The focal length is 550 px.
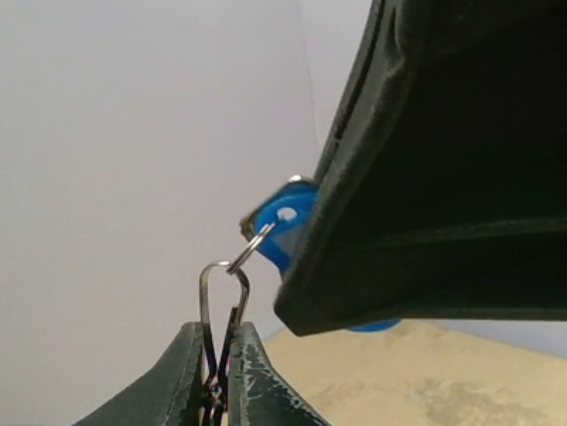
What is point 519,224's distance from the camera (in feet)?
0.303

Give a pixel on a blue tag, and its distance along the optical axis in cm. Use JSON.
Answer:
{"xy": [283, 218], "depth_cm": 12.1}

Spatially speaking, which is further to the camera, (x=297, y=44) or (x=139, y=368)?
(x=297, y=44)

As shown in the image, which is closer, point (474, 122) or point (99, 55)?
point (474, 122)

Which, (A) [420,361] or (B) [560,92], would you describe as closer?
(B) [560,92]

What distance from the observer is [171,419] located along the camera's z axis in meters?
0.081

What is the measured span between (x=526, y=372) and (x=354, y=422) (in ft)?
0.704

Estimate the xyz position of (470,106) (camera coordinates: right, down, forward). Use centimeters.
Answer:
(2.8, -1.6, 8.6)

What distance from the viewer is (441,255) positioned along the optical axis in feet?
0.363

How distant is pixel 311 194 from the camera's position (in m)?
0.117

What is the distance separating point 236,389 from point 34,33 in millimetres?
599

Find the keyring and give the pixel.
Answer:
(205, 302)

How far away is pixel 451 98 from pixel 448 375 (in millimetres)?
639

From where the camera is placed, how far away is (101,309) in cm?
66.9

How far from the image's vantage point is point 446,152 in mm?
92

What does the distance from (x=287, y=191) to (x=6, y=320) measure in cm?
58.2

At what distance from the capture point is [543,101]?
84 mm

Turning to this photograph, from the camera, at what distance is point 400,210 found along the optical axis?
10.3 cm

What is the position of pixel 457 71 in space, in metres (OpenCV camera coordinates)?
(0.025, -0.020, 0.082)
